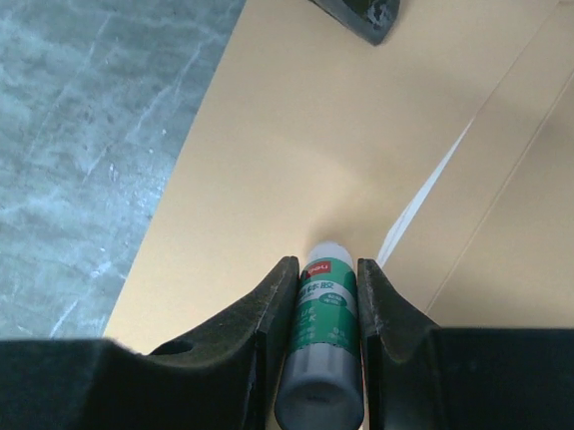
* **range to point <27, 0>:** 0.168 m
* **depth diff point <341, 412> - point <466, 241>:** -0.060 m
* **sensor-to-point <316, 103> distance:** 0.154 m
